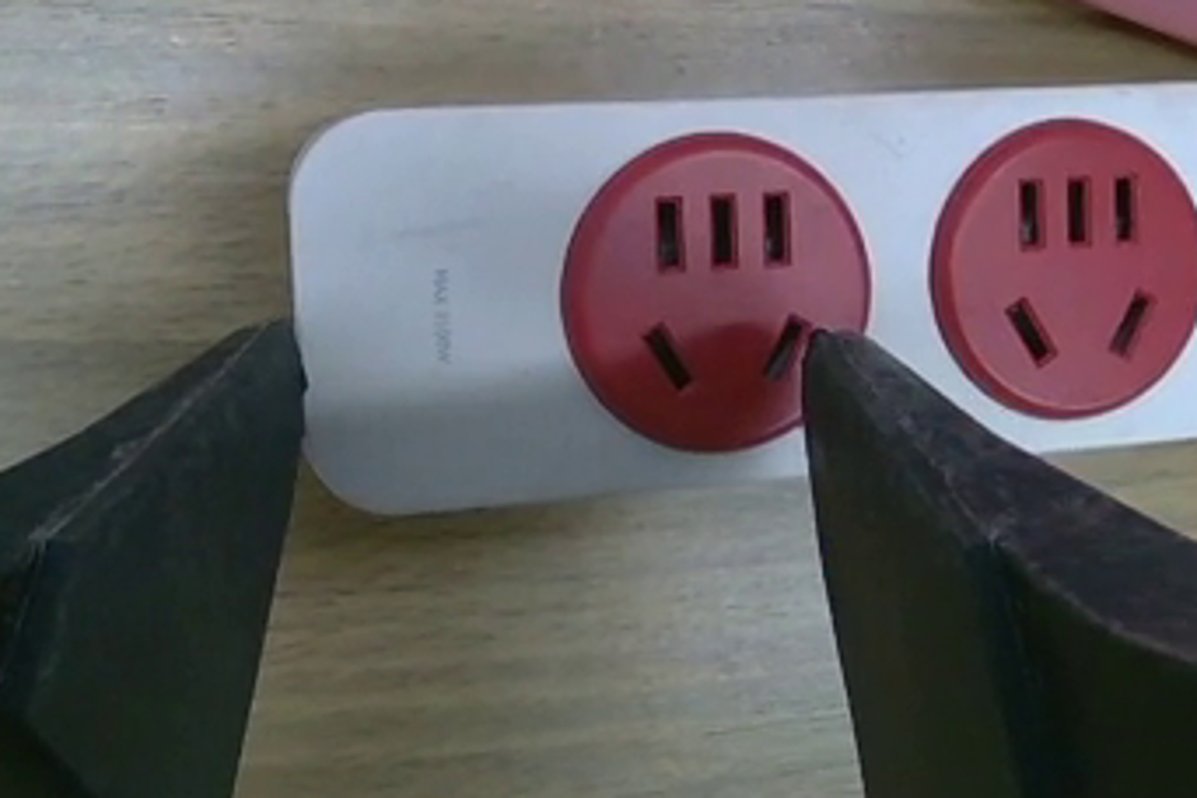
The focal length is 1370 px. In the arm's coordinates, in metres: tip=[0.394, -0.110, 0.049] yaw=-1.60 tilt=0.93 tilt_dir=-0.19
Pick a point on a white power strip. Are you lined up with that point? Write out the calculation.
White power strip: pixel (432, 218)
Spot straight below the gripper: (548, 351)
Offset right in the picture ≈ -0.012 m
Offset up in the picture ≈ 0.016 m
Picture right, in the arm's axes = (cos(yaw), sin(yaw)) = (cos(-1.60), sin(-1.60)) = (-0.029, -1.000)
Picture up, in the arm's axes = (-sin(yaw), cos(yaw)) = (1.000, -0.029)
Move = offset right × picture right + offset up × picture up = -0.012 × (-0.029, -1.000) + 0.016 × (1.000, -0.029) = (0.016, 0.012) m
Goal = tip + move = (0.394, -0.110) + (0.016, 0.012) = (0.410, -0.098) m
Length of the move = √(0.016² + 0.012²) = 0.02000 m
Lined up (within 0.02 m)? 0.02000 ≥ 0.02, so no
